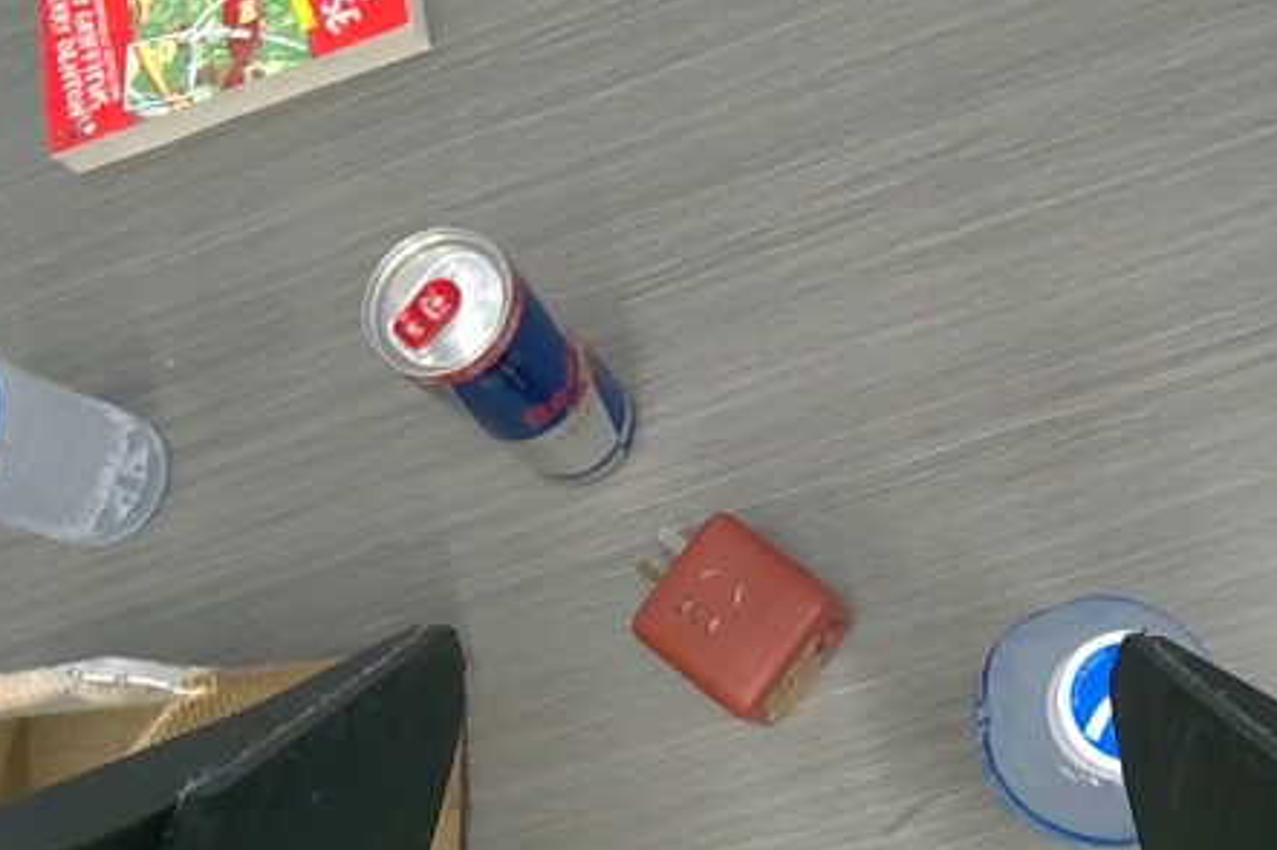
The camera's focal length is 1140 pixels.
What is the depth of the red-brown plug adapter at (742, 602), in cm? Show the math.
Real span ~ 5.4 cm
Edges: (686, 675), (780, 554)
Span in the image = sqrt((780 - 686)**2 + (675 - 554)**2) = 153 px
Depth = focal length * real span / span in the image = 1140 * 5.4 / 153 = 40.2 cm
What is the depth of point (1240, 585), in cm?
42.9
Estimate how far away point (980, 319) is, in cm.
47.0
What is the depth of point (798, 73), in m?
0.51
